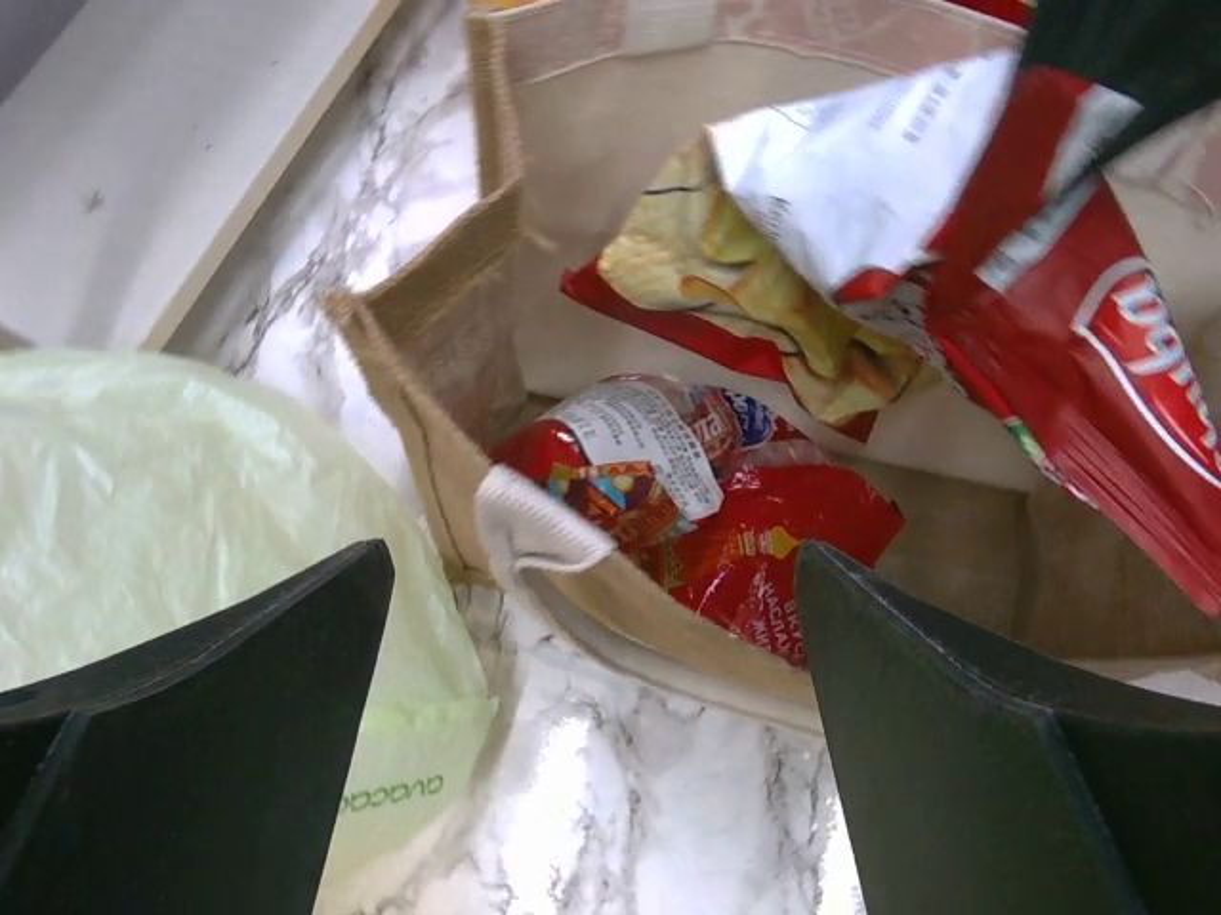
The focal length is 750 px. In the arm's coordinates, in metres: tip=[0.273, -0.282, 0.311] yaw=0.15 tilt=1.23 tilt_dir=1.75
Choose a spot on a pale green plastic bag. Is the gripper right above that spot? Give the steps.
Pale green plastic bag: pixel (172, 487)
Going straight down, the gripper lands at: (612, 616)
Offset right in the image ≈ -0.187 m
Offset up in the image ≈ 0.064 m
Image right, in the arm's axes = (cos(yaw), sin(yaw)) = (cos(0.15), sin(0.15)) = (0.989, 0.149)
Image up, in the arm's axes = (-sin(yaw), cos(yaw)) = (-0.149, 0.989)
Move = offset right × image right + offset up × image up = -0.187 × (0.989, 0.149) + 0.064 × (-0.149, 0.989) = (-0.194, 0.035) m
New position = tip + move = (0.273, -0.282) + (-0.194, 0.035) = (0.079, -0.247) m
Distance to move = √((-0.194)² + 0.035²) = 0.197 m
Lined up (within 0.02 m)? 0.197 ≥ 0.02, so no
